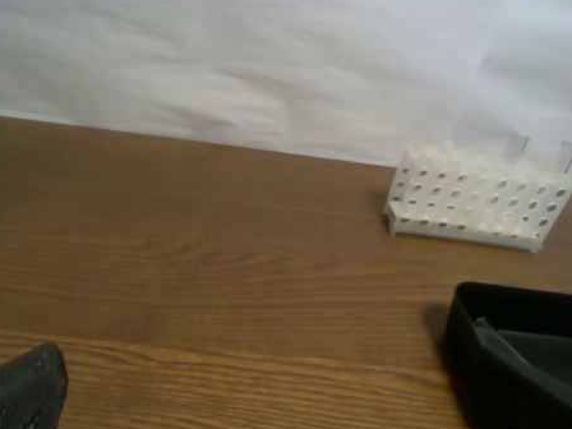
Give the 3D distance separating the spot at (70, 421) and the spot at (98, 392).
0.9 in

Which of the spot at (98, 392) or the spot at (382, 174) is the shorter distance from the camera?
The spot at (98, 392)

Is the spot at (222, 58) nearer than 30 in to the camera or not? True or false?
True

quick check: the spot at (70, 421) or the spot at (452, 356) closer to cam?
The spot at (70, 421)

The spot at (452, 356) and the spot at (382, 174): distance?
13.6 in

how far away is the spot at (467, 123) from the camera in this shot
24.5 in

